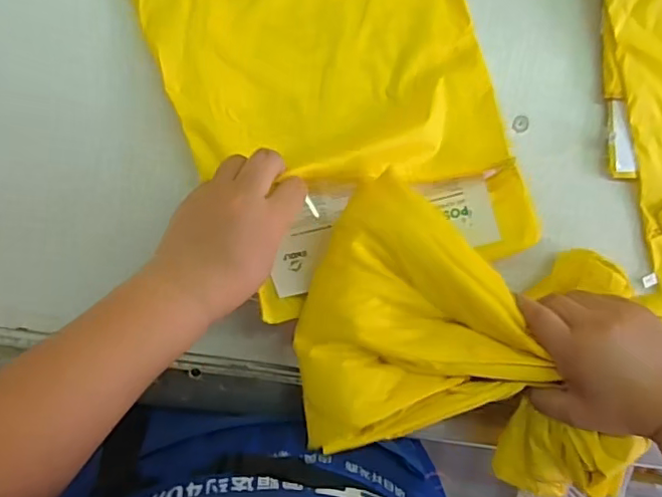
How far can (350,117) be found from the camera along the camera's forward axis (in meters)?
0.48

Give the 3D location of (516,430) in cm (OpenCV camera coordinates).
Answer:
(15.5, 15.2, 46.8)

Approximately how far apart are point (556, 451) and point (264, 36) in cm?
40.1

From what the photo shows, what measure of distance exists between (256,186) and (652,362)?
28.5cm

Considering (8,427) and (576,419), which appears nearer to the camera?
(8,427)

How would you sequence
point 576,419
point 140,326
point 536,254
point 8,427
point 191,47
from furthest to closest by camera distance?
point 536,254 > point 191,47 > point 576,419 > point 140,326 > point 8,427

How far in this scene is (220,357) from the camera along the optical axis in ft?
1.58

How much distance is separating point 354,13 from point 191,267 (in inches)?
10.10

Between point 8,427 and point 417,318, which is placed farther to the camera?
point 417,318

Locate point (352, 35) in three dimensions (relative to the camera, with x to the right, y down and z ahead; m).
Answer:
(0.018, -0.175, 0.476)

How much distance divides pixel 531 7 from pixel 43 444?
485mm

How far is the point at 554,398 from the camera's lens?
16.23 inches

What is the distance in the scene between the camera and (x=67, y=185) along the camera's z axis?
0.46 metres

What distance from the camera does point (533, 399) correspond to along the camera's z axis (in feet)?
1.40

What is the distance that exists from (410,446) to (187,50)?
39.0 centimetres

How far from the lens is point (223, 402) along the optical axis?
1.599ft

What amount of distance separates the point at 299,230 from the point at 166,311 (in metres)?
0.14

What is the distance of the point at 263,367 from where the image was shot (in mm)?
487

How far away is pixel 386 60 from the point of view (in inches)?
18.84

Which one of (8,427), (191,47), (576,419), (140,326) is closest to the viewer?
(8,427)

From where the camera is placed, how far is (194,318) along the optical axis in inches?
14.33

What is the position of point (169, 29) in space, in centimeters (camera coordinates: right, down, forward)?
(-12.5, -16.9, 45.2)

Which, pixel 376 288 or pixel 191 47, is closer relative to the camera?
pixel 376 288
